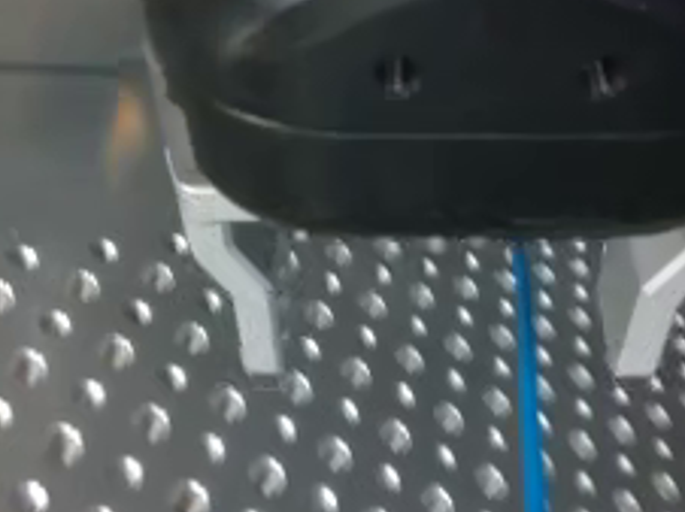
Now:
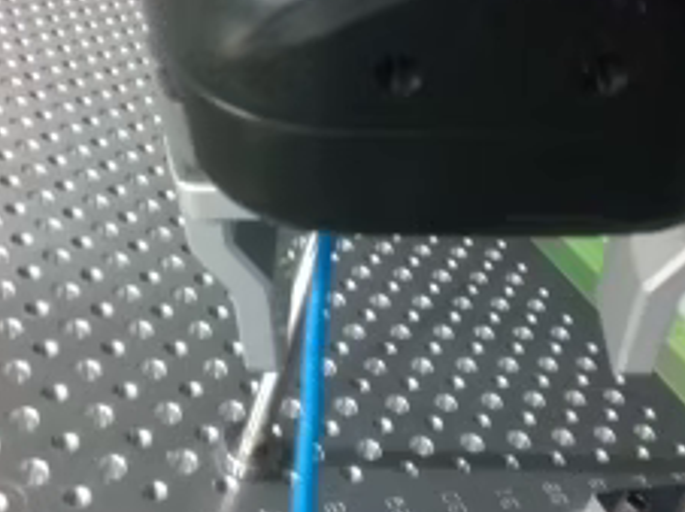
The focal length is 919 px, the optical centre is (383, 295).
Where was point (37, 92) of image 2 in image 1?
out of view
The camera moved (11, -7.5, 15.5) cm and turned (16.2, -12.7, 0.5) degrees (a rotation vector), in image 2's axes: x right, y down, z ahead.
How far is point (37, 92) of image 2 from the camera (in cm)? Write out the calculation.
Same point in image 1: out of view, so can't triangulate
Estimated depth ≈ 42.1 cm
